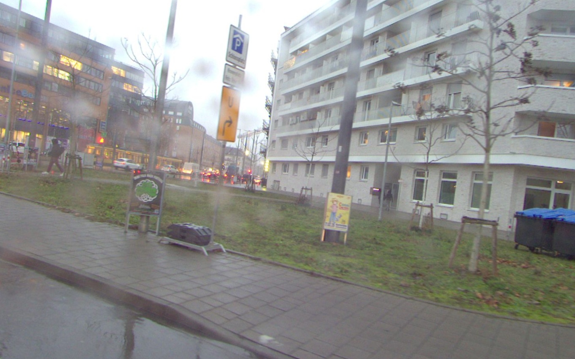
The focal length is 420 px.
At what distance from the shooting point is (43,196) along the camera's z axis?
1208cm

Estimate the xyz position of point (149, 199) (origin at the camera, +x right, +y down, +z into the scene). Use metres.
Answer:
(-2.78, 0.39, 8.40)

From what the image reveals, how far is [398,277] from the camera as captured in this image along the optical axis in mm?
7578

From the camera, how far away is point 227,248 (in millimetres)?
7902

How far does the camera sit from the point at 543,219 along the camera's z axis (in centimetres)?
1387

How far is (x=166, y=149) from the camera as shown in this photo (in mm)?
7166

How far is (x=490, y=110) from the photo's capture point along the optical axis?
799cm

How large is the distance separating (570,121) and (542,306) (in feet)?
73.5

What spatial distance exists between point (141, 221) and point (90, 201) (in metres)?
2.82

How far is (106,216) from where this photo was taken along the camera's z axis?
9.71m

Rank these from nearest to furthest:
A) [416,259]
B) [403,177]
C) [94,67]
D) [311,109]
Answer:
1. [416,259]
2. [94,67]
3. [403,177]
4. [311,109]

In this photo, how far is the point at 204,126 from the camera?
23.7ft

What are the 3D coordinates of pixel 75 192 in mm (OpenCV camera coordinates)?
(-7554, 440, 14815)

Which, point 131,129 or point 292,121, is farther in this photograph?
point 292,121

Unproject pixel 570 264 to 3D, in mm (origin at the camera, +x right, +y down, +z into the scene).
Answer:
(8424, 2429, 12432)

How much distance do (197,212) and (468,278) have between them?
8.65 m

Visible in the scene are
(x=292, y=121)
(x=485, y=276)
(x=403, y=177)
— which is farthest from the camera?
(x=292, y=121)

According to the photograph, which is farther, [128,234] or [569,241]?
[569,241]

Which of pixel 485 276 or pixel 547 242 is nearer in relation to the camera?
pixel 485 276

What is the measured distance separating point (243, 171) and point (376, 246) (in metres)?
4.84

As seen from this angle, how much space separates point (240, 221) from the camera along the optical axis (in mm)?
12464

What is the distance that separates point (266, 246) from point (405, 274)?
283 centimetres

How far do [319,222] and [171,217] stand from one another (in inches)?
219
